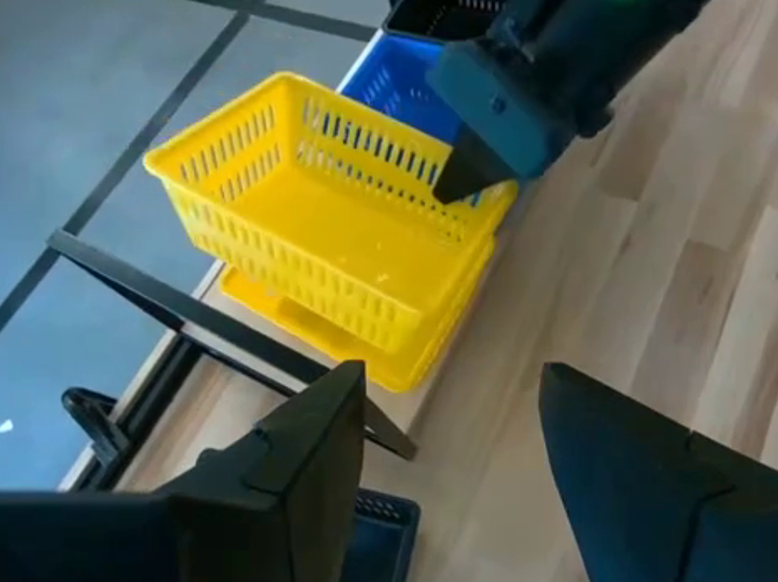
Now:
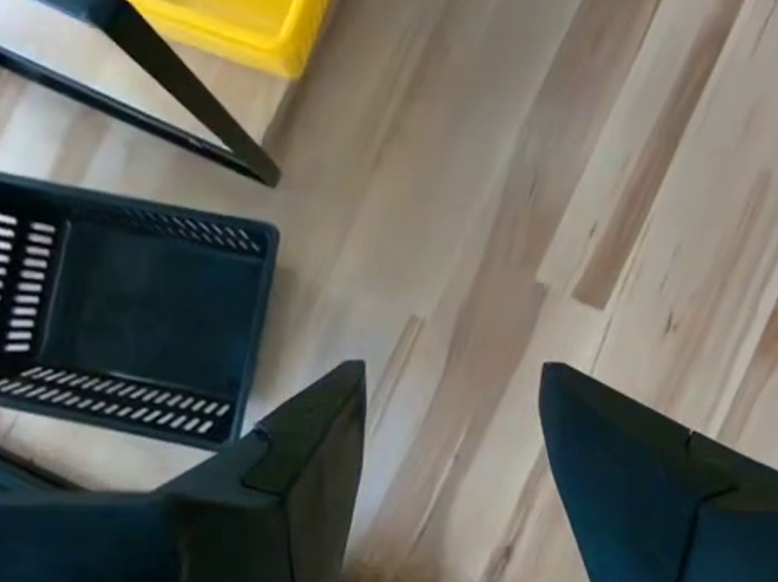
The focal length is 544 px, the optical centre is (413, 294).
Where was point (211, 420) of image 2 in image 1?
out of view
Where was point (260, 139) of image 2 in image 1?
[406, 429]
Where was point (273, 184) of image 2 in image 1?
[410, 457]
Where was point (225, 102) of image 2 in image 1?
[381, 398]
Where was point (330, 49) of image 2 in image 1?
[459, 349]
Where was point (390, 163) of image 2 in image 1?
[508, 442]
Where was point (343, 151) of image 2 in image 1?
[469, 431]
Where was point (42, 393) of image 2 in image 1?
out of view
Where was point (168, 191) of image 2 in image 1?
hidden
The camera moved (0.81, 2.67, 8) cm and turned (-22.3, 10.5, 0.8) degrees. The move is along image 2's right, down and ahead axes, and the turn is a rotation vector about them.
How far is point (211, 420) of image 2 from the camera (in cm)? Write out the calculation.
In image 1: out of view, so can't triangulate
Depth by eye: about 28.6 cm
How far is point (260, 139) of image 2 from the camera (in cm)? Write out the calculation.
In image 1: (406, 429)
Lens distortion: small
With the camera's turn undone = (406, 429) rotated by (22.3, -10.5, -0.8) degrees = (305, 215)
Disparity in y = 215 - 139 = 76 px
Pixels from centre = 215 - 294 = -79 px
Depth = (focal length * move down - pixels from centre * move ahead) / disparity = (544 * 2.67 - (-79) * 8) / 76 = (1452.48 - (-632)) / 76 = 2084.48 / 76 = 27.4 cm
